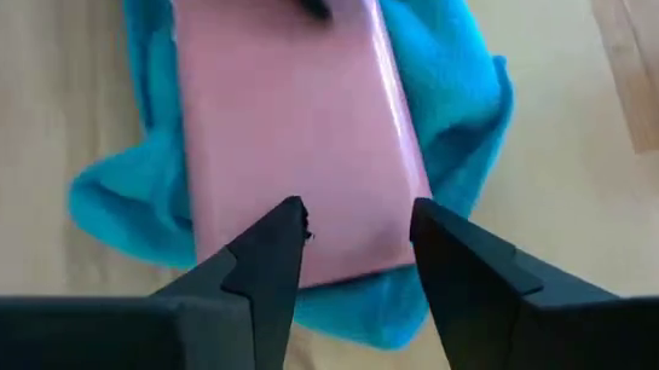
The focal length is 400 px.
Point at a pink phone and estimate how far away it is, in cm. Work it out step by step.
Location: (299, 128)
Endpoints: (184, 115), (403, 95)
Apparent size = sqrt((403 - 184)^2 + (115 - 95)^2) = 220 px
Real size ≈ 7.1 cm
Depth = focal length * real size / apparent size = 400 * 7.1 / 220 = 12.9 cm
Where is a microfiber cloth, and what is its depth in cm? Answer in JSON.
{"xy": [129, 202], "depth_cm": 13.7}
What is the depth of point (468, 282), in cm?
7.4
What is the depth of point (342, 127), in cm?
12.5
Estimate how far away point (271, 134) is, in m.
0.12
